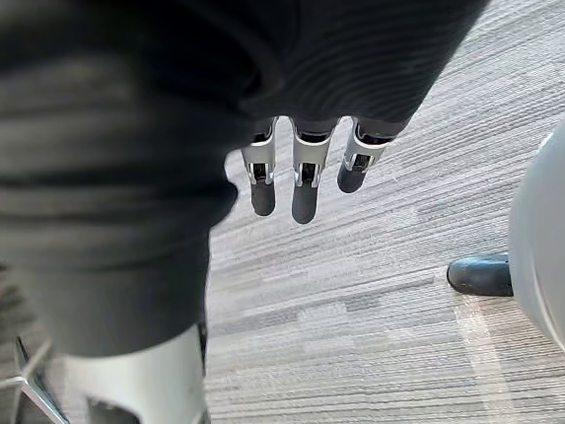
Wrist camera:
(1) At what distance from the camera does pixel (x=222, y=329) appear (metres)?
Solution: Around 0.699 metres.
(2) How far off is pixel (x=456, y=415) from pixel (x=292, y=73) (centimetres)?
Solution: Around 58.9 centimetres.
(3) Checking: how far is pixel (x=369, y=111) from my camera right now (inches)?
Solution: Around 3.1 inches.
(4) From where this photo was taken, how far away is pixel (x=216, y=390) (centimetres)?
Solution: Around 67.1 centimetres.
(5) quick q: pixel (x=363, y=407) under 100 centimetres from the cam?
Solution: Yes.
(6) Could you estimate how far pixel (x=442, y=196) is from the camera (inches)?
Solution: Around 21.1 inches.
